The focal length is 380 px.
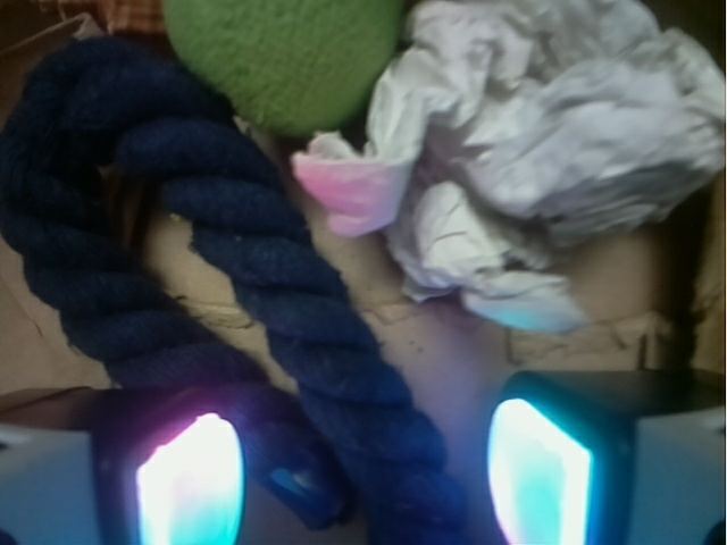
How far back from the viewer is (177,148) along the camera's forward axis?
0.178 feet

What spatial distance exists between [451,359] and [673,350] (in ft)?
0.132

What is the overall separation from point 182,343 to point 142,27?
0.056 m

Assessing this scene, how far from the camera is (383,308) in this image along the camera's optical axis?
7.0 cm

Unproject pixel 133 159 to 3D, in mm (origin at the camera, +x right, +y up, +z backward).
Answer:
(-32, 18, -56)

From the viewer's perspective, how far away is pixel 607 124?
0.117 ft

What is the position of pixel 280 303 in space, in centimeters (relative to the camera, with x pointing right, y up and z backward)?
(-1.0, -0.4, -5.7)

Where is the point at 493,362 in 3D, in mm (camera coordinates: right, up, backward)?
(27, -15, -67)

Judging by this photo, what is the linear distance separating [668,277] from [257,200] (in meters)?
0.075

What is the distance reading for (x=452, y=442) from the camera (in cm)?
6.5

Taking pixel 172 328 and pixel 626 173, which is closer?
pixel 626 173

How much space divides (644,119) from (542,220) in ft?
0.050

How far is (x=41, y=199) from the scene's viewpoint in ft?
0.188

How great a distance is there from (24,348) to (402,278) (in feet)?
0.258

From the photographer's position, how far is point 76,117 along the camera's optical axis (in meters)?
0.054

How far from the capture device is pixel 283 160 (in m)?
0.070

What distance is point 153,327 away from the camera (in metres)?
0.062

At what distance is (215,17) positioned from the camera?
0.152ft

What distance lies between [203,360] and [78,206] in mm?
34

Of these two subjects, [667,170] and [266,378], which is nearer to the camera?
[667,170]

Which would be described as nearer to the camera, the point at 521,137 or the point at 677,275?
the point at 521,137
